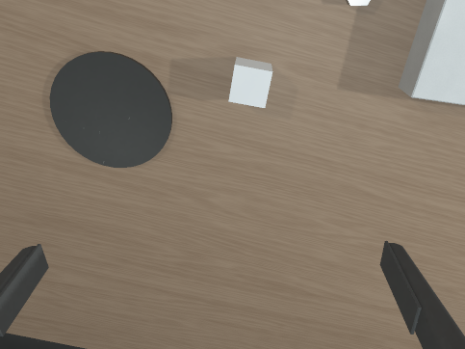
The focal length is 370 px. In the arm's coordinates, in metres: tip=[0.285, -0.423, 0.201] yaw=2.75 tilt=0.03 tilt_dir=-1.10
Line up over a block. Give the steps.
Block: pixel (250, 82)
Going straight down, the gripper lands at: (240, 77)
Error right in the picture ≈ 0.007 m
Error up in the picture ≈ -0.004 m
Picture right, in the arm's axes = (cos(yaw), sin(yaw)) = (cos(2.75), sin(2.75)) = (-0.924, 0.382)
Picture up, in the arm's axes = (-sin(yaw), cos(yaw)) = (-0.382, -0.924)
Move = error right × picture right + error up × picture up = 0.007 × (-0.924, 0.382) + (-0.004) × (-0.382, -0.924) = (-0.005, 0.006) m
New position = tip + move = (0.285, -0.423) + (-0.005, 0.006) = (0.280, -0.417) m
Length of the move = √((-0.005)² + 0.006²) = 0.008 m
Lined up to begin with (within 0.02 m)? 0.008 < 0.02, so yes
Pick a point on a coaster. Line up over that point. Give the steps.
Coaster: pixel (111, 109)
Going straight down, the gripper lands at: (240, 77)
Error right in the picture ≈ -0.105 m
Error up in the picture ≈ -0.031 m
Picture right, in the arm's axes = (cos(yaw), sin(yaw)) = (cos(2.75), sin(2.75)) = (-0.924, 0.382)
Picture up, in the arm's axes = (-sin(yaw), cos(yaw)) = (-0.382, -0.924)
Move = error right × picture right + error up × picture up = -0.105 × (-0.924, 0.382) + (-0.031) × (-0.382, -0.924) = (0.109, -0.011) m
New position = tip + move = (0.285, -0.423) + (0.109, -0.011) = (0.394, -0.434) m
Length of the move = √(0.109² + (-0.011)²) = 0.110 m
Lined up to begin with (within 0.02 m)? 0.110 ≥ 0.02, so no
